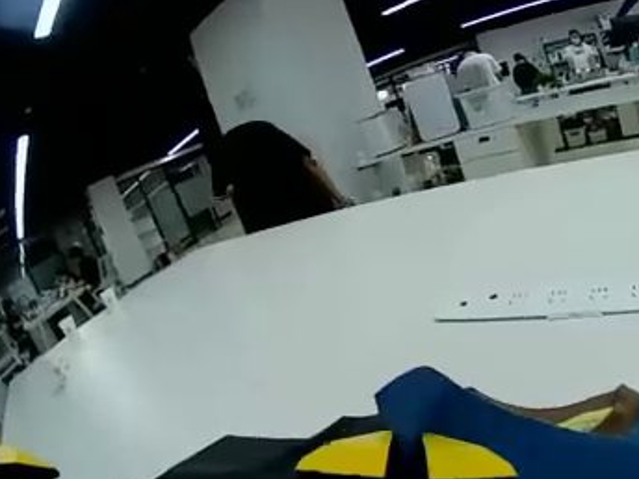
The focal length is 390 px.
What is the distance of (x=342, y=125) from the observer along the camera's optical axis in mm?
2990

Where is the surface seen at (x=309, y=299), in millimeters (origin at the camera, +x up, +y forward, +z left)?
(-96, 625, 17)

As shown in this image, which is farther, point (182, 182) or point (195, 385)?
point (182, 182)

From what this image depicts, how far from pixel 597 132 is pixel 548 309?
15.059 ft

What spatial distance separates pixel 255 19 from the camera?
8.795 feet

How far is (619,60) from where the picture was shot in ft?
13.02

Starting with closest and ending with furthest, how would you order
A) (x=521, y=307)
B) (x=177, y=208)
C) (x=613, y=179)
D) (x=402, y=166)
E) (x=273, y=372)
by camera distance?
1. (x=521, y=307)
2. (x=273, y=372)
3. (x=613, y=179)
4. (x=402, y=166)
5. (x=177, y=208)

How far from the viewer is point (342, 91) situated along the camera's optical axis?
3053 millimetres

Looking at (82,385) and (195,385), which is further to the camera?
(82,385)

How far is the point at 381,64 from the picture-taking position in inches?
234.50

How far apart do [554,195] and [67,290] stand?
16.365ft

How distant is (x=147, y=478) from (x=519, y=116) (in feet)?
7.72

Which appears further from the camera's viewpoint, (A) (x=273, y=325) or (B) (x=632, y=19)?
(B) (x=632, y=19)

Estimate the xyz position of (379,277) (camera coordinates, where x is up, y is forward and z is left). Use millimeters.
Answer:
(-58, 589, -91)

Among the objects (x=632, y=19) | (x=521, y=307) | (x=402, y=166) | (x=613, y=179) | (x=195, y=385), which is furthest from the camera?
(x=632, y=19)

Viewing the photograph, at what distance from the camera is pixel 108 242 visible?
568.2 cm

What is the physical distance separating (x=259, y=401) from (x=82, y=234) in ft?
21.29

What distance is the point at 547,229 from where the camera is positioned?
19.38 inches

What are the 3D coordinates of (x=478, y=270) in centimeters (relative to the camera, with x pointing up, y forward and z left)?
(-3.9, 46.8, -20.1)

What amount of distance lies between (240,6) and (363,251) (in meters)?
2.84

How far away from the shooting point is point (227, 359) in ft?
1.76

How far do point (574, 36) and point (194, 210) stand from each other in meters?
6.63

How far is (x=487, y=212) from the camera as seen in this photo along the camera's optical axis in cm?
66.9
